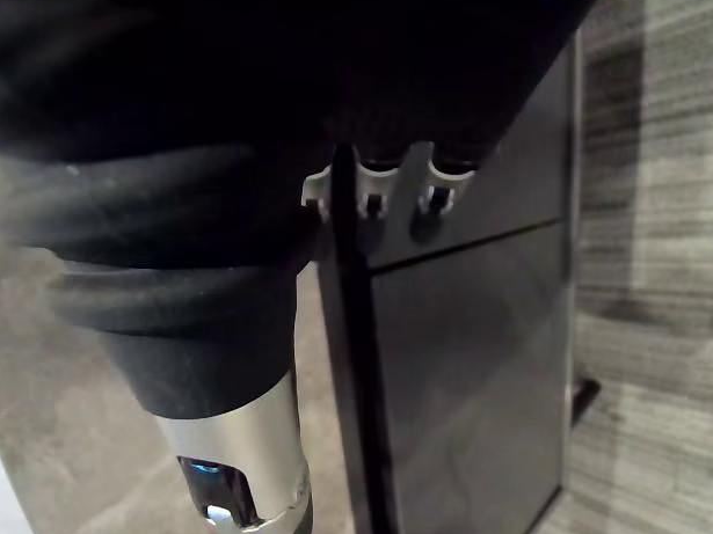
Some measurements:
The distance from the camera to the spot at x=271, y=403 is seven centimetres.
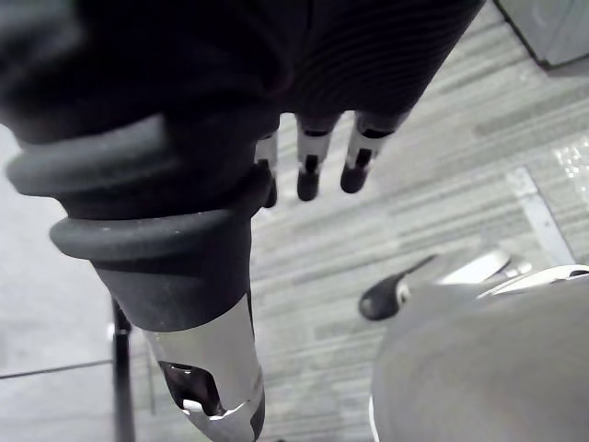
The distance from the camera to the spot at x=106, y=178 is five centimetres.
